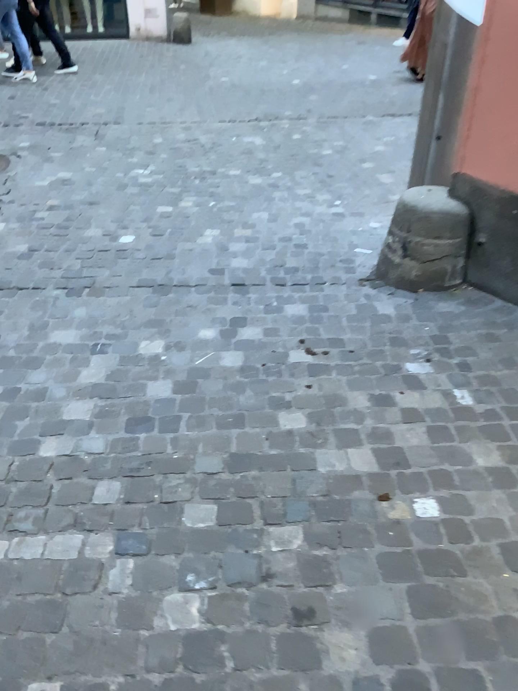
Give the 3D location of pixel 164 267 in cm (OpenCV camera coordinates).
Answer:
(-48, -36, 295)

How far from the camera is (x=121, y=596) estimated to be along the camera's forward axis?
1.36m

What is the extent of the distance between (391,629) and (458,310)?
163 centimetres

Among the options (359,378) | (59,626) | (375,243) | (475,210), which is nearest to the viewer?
(59,626)

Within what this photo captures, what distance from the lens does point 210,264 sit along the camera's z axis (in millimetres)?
2986

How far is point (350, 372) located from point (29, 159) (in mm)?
3496

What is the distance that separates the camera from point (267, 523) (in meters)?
1.55

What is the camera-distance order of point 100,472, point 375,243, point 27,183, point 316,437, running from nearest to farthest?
point 100,472 < point 316,437 < point 375,243 < point 27,183

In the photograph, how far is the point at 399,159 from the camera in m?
4.49

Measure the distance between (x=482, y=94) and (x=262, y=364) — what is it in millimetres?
1505

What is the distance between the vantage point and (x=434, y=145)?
2.94 metres

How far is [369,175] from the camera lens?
4.19 metres

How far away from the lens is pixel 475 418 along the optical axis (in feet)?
6.30

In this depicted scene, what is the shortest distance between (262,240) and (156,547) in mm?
2094

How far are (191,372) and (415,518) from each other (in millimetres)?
978

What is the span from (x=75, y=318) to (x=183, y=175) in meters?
2.01

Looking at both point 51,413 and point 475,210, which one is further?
point 475,210

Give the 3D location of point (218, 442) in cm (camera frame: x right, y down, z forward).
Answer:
(-13, 33, 184)

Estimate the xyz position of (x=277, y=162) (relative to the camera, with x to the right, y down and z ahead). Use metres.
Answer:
(0.15, -1.36, 4.46)

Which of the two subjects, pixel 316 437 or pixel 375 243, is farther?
pixel 375 243

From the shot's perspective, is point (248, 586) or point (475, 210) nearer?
point (248, 586)

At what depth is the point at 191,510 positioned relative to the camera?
1593 mm

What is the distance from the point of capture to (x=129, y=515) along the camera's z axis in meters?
1.57
